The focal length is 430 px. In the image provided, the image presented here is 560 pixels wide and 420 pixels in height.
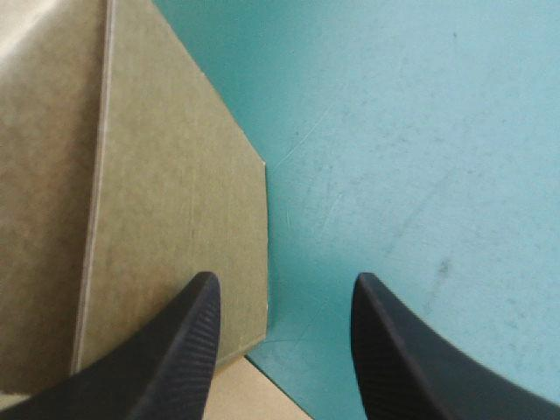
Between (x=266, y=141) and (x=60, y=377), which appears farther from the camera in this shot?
(x=266, y=141)

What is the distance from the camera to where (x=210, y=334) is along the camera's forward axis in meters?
0.108

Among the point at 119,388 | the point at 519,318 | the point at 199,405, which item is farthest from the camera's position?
the point at 519,318

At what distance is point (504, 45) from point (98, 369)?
28.7 cm

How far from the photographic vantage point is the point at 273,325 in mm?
257

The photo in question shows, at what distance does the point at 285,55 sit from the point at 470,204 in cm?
14.9

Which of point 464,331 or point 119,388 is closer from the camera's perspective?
point 119,388

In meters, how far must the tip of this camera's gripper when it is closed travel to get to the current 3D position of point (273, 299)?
0.142

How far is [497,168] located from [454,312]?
8.8 centimetres

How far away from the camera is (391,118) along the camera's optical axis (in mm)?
271

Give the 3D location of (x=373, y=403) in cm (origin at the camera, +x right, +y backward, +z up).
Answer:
(2.1, -9.9, -4.9)

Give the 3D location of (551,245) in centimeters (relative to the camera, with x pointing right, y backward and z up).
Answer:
(15.4, -24.7, -3.2)

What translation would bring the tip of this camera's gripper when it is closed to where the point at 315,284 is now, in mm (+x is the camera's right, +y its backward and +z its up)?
(20, -136, -25)

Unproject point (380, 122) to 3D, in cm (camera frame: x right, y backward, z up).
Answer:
(6.3, -27.2, 4.2)

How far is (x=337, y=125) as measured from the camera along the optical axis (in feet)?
0.902

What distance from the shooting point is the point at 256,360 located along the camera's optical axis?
254 millimetres

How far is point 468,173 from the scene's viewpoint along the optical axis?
10.23 inches

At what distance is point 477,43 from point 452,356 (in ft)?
0.811

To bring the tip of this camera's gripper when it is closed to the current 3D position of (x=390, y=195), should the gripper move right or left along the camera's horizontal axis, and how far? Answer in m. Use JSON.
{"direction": "right", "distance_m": 0.066}

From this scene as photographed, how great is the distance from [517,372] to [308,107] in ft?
0.635

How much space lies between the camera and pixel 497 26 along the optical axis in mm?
274

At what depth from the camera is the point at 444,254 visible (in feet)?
0.831

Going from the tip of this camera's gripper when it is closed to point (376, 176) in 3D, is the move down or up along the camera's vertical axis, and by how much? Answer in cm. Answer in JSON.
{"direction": "up", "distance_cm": 4.0}

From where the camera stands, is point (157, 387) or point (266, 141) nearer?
point (157, 387)

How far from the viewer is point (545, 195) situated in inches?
9.94

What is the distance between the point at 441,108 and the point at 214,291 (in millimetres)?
210

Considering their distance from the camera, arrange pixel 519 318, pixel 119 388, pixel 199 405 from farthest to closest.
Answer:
pixel 519 318
pixel 199 405
pixel 119 388
